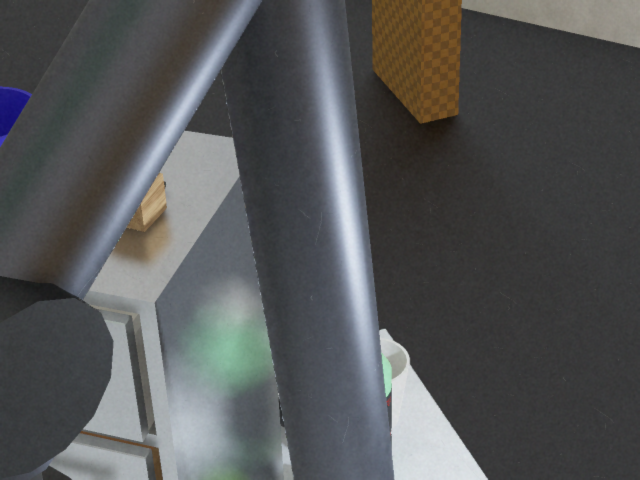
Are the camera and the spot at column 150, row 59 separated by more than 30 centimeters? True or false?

true

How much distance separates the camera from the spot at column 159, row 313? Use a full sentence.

Seen from the camera, the spot at column 159, row 313 lies at a depth of 101.2 centimeters.

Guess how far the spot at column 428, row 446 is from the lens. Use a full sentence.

The range from the camera to the spot at column 428, row 446 is 147.4 centimeters.

